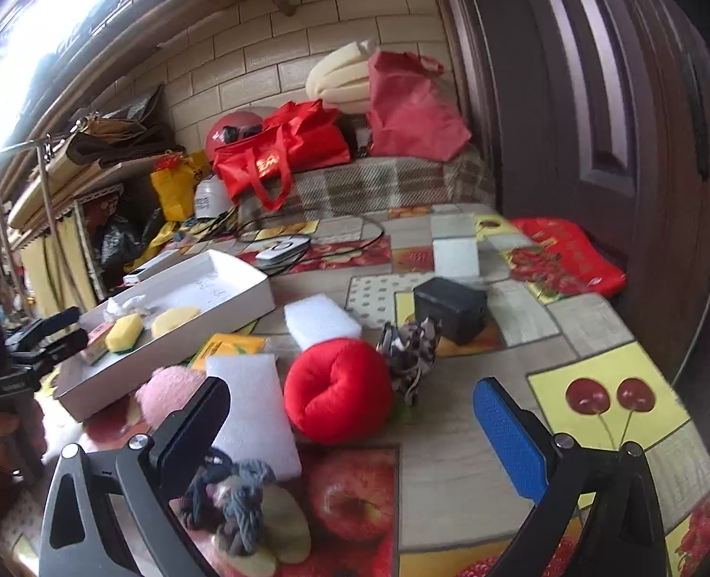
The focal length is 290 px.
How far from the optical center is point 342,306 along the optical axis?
33.3cm

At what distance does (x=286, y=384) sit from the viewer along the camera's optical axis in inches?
6.80

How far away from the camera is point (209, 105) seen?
3.084ft

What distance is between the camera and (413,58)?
2.165 feet

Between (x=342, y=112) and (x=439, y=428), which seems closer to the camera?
(x=439, y=428)

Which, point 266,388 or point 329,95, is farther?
point 329,95

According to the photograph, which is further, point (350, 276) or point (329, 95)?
point (329, 95)

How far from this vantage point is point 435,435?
0.166 meters

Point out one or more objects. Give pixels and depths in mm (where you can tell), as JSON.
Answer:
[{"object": "red plush", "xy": [338, 390], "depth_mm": 156}, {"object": "black box", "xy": [449, 310], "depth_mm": 236}, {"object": "fruit-print tablecloth", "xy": [449, 470], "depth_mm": 140}, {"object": "grey yarn toy", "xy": [234, 504], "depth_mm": 99}, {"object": "dark door", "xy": [591, 116]}, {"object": "yellow sponge", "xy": [123, 332], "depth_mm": 281}]

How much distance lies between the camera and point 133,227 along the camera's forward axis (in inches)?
35.49

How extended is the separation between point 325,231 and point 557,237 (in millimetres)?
547

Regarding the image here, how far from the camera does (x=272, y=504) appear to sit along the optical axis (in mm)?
133

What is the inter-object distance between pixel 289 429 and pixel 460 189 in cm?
67.3

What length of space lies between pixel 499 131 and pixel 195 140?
3.831ft

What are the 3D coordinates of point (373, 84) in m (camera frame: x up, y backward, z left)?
(0.520, -0.610, -0.049)

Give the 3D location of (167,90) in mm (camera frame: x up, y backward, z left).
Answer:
(920, -895, 857)

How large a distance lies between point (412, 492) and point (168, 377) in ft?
0.637

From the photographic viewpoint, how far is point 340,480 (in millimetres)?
146
